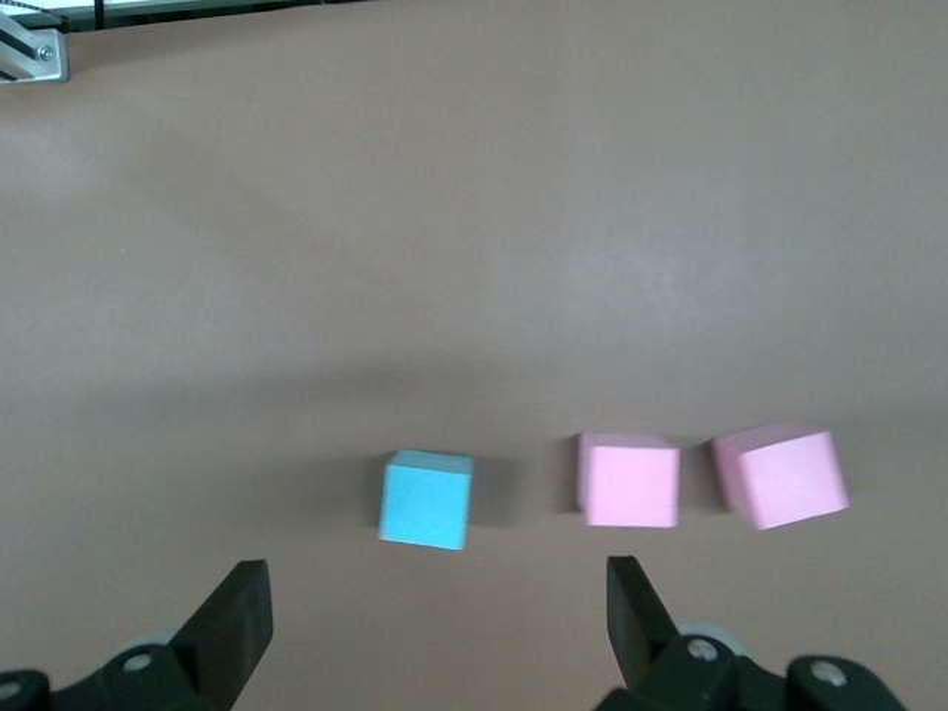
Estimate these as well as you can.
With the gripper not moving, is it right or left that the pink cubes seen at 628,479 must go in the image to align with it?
left
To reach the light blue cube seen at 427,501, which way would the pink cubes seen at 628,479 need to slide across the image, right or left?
left
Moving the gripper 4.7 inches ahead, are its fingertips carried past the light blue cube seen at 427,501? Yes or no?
no
